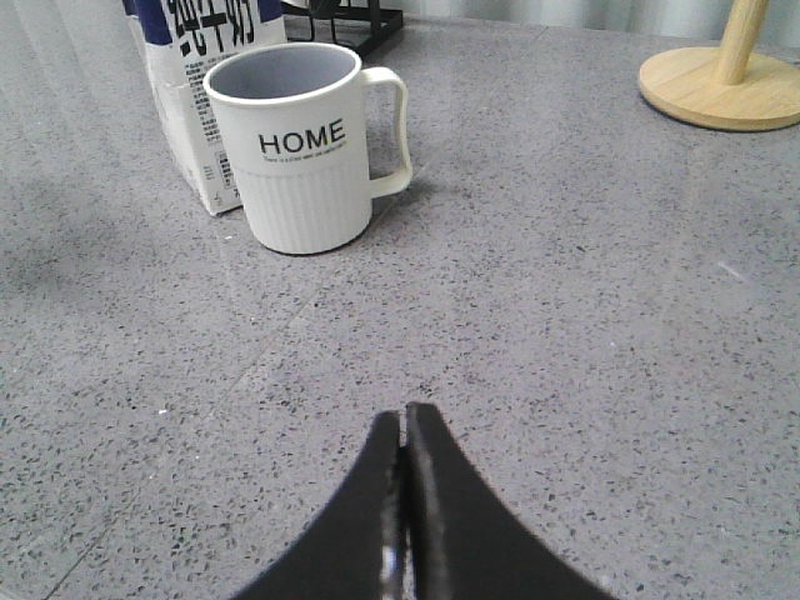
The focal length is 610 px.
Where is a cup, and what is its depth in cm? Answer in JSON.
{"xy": [288, 100], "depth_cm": 28.1}
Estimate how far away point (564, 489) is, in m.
0.232
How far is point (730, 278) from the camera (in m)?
0.316
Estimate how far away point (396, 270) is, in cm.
34.0
